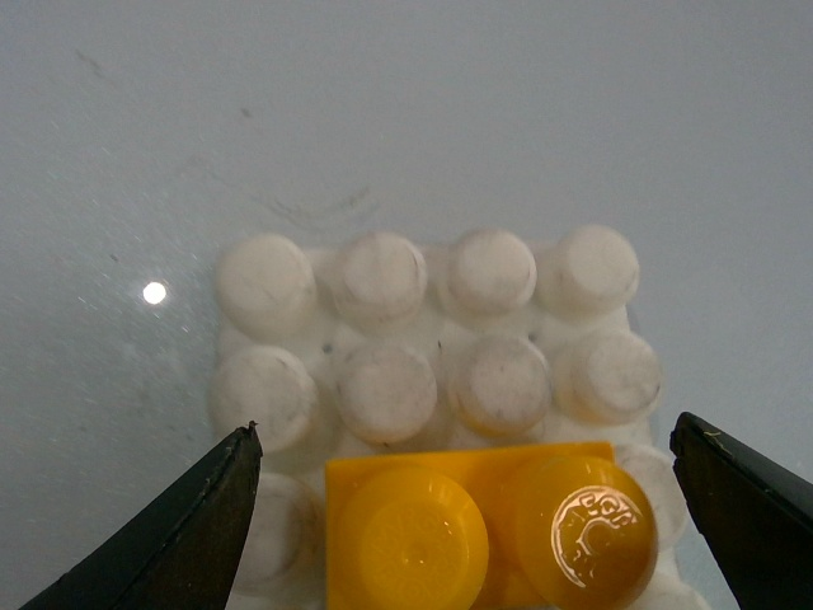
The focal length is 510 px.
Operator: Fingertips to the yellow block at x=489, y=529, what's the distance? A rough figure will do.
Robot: Approx. 2 cm.
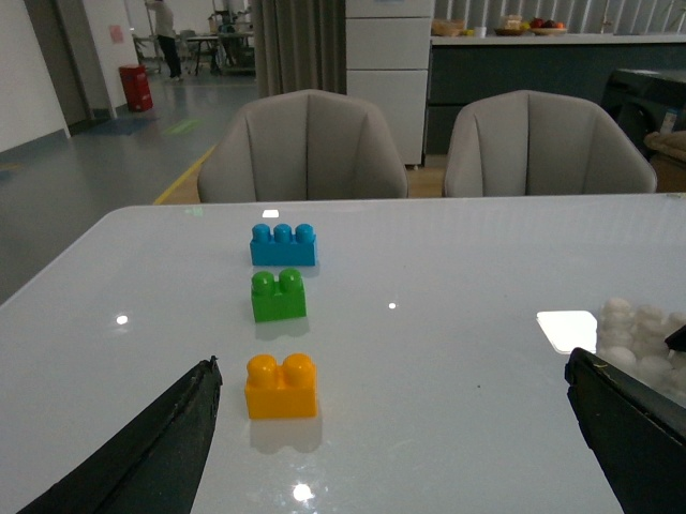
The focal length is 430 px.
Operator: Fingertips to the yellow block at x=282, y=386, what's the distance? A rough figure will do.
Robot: Approx. 30 cm.
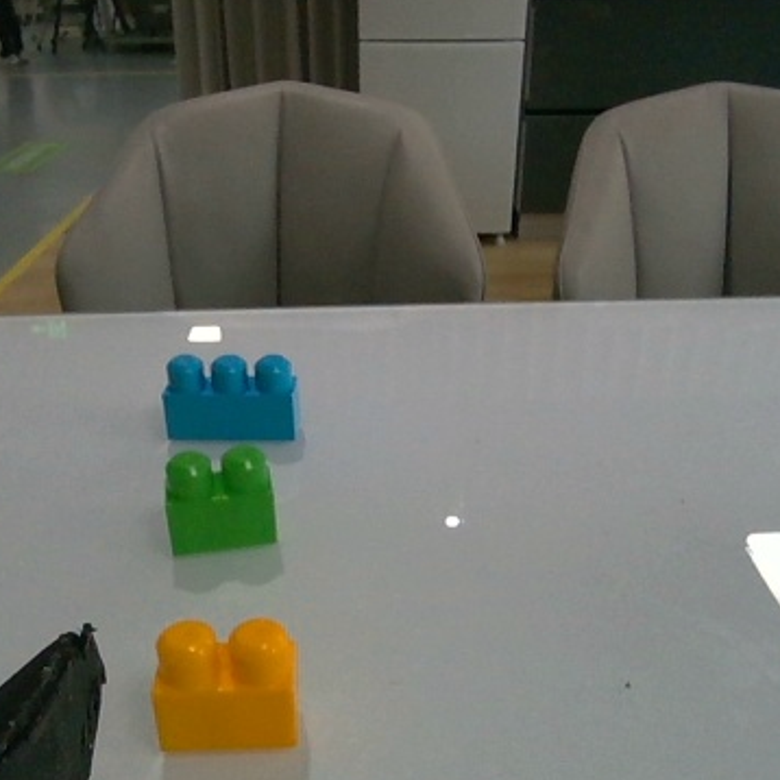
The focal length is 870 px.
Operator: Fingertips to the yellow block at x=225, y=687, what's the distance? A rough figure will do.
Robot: Approx. 30 cm.
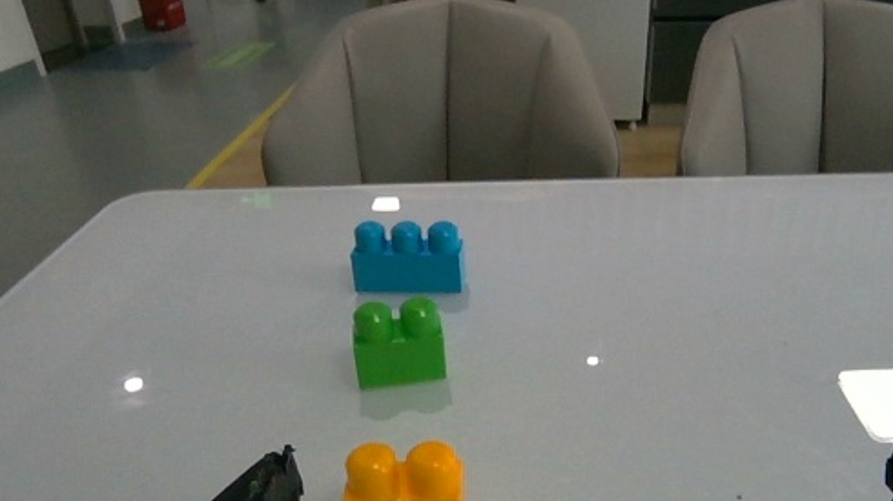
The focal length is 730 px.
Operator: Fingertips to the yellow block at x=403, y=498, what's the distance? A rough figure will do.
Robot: Approx. 30 cm.
